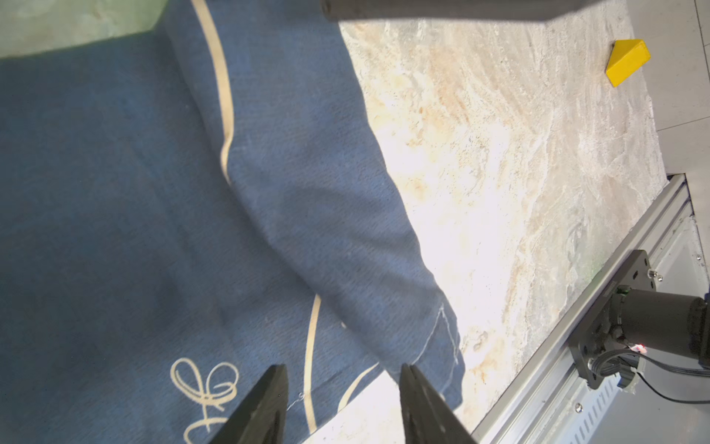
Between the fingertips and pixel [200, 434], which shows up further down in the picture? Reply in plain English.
Pixel [200, 434] is further down in the picture.
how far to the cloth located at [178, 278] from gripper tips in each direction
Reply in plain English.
Looks like 9.3cm left, 0.4cm up and 4.7cm forward.
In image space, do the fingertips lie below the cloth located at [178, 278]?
Yes.
